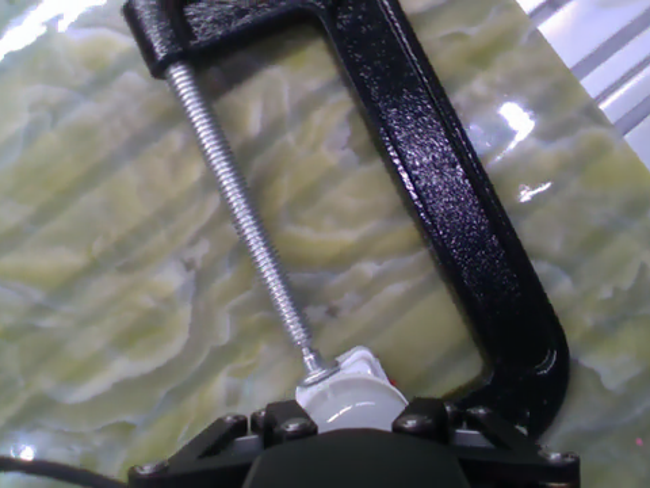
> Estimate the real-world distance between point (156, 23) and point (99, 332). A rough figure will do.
17 cm.
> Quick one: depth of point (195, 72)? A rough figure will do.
34 cm.
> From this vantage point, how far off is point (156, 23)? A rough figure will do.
32 cm.
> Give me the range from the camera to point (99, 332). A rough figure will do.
34 cm.
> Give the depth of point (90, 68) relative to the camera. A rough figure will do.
34 cm.
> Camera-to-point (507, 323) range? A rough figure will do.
32 cm.
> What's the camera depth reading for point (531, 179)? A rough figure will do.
33 cm.
